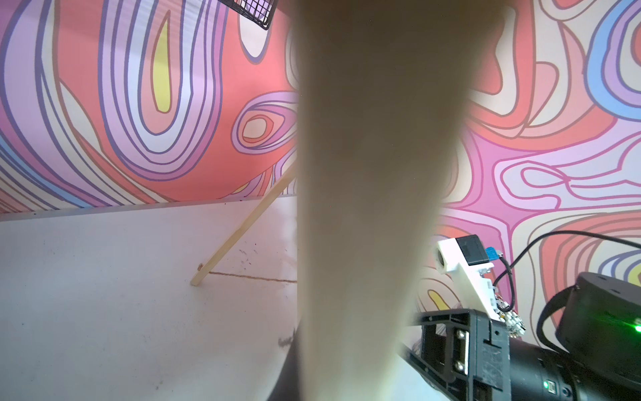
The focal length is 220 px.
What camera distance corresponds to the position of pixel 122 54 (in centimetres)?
34.1

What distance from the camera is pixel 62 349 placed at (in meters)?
0.249

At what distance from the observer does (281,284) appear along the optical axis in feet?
1.461

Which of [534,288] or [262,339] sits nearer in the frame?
[262,339]

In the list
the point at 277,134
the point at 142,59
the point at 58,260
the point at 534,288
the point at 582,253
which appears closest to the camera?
the point at 58,260

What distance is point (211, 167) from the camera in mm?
538

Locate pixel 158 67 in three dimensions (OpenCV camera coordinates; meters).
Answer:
(-0.276, -0.205, 0.377)

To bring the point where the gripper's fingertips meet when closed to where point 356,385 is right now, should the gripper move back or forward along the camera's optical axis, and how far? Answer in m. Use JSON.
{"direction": "back", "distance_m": 0.036}

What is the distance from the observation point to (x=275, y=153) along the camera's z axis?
0.647 metres

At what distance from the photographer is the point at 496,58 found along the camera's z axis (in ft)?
1.517

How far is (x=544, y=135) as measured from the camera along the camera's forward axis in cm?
42.1

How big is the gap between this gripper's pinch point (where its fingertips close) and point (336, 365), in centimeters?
5.2

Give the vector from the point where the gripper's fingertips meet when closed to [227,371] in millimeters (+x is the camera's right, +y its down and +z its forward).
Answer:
(-126, 167, 203)

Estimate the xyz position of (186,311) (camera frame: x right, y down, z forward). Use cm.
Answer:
(-20.1, 15.9, 33.3)

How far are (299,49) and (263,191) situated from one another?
594 millimetres

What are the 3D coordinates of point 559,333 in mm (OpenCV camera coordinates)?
(208, 112, 195)

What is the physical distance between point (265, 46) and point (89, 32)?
271mm

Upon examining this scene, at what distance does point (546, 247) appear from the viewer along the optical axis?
0.426m

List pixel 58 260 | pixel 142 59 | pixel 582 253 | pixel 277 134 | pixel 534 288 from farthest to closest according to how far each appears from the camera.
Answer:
pixel 277 134 > pixel 534 288 > pixel 582 253 > pixel 142 59 > pixel 58 260

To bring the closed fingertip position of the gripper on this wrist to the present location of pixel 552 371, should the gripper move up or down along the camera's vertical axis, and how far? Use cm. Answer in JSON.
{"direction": "down", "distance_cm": 8.3}

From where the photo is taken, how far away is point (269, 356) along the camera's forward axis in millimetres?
334

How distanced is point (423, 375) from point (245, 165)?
54.8cm

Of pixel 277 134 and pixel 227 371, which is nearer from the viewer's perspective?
pixel 227 371

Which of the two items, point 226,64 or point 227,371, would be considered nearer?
point 227,371

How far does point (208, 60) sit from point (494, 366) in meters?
0.555

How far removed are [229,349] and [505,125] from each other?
627 mm

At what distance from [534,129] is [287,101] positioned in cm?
53.0
